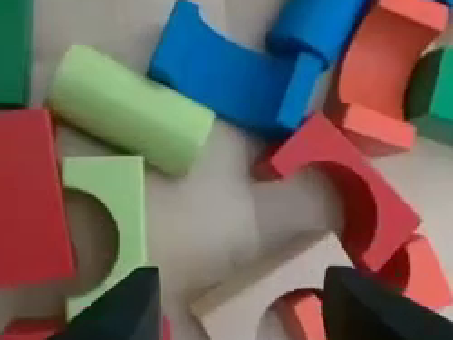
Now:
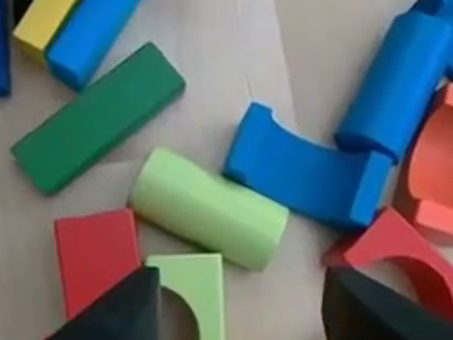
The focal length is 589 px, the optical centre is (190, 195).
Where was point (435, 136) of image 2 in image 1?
[368, 40]
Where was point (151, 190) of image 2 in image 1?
[69, 89]
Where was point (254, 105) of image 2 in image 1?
[181, 1]
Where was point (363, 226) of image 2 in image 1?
[289, 131]
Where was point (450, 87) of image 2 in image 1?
out of view
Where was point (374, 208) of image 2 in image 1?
[302, 113]
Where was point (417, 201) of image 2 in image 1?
[346, 106]
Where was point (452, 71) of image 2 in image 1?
out of view
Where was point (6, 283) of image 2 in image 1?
out of view
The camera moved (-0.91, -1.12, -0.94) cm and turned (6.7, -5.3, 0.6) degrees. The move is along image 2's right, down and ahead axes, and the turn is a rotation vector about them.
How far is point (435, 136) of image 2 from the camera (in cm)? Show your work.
Same point in image 1: (368, 40)
Lens distortion: small
Corrected for the turn = (368, 40) rotated by (-6.7, 5.3, -0.6) degrees = (423, 106)
Disparity in y = 106 − 136 = -30 px
Pixels from centre = 106 − 195 = -89 px
Depth = (focal length × move down − pixels from centre × move ahead) / disparity = (589 × (-1.12) − (-89) × (-0.94)) / (-30) = (-659.68 − 83.66) / (-30) = -743.34 / (-30) = 24.8 cm
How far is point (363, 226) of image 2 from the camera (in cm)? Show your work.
Same point in image 1: (289, 131)
Lens distortion: small
Corrected for the turn = (289, 131) rotated by (-6.7, 5.3, -0.6) degrees = (345, 198)
Disparity in y = 198 − 226 = -28 px
Pixels from centre = 198 − 195 = 3 px
Depth = (focal length × move down − pixels from centre × move ahead) / disparity = (589 × (-1.12) − 3 × (-0.94)) / (-28) = (-659.68 − (-2.82)) / (-28) = -656.86 / (-28) = 23.5 cm
